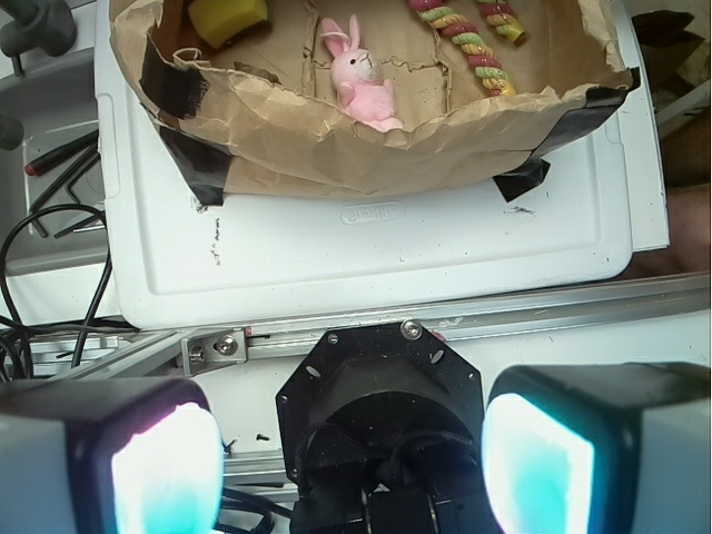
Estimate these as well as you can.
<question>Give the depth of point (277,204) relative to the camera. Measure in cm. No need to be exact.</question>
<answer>It's about 28 centimetres away.</answer>
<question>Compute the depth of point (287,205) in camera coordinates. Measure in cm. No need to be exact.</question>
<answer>It's roughly 28 centimetres from the lens.</answer>
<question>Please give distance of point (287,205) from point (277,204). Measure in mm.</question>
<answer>I'd say 8 millimetres.</answer>
